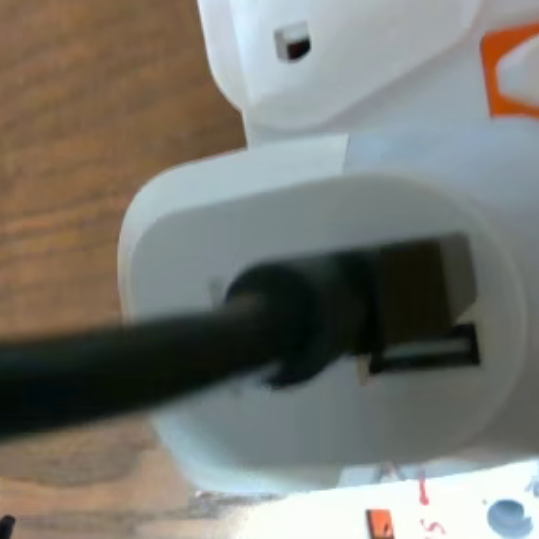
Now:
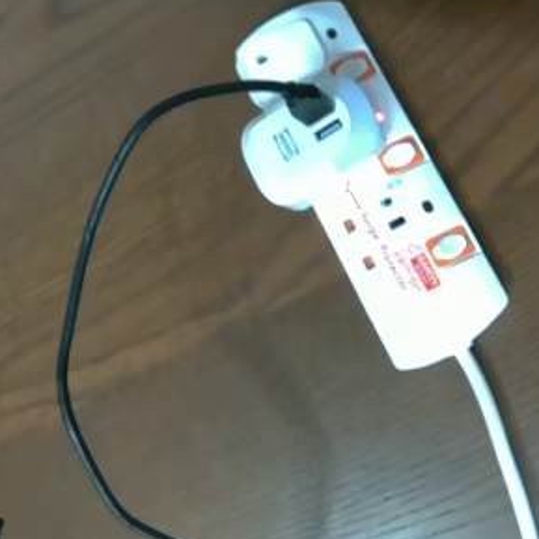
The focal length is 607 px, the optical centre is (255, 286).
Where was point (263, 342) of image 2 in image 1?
out of view
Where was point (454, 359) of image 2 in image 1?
out of view
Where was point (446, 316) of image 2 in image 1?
out of view
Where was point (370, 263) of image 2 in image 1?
out of view
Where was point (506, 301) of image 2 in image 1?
out of view
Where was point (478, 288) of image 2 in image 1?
out of view
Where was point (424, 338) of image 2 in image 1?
out of view
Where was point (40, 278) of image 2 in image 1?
out of view
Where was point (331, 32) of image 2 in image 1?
out of view
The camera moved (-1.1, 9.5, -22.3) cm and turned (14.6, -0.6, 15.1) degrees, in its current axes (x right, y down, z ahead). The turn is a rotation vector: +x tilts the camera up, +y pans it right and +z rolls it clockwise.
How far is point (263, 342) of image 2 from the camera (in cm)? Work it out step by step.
In image 1: out of view, so can't triangulate
Estimated depth ≈ 36.5 cm
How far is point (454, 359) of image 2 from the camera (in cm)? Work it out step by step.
In image 1: out of view, so can't triangulate
Estimated depth ≈ 32.4 cm
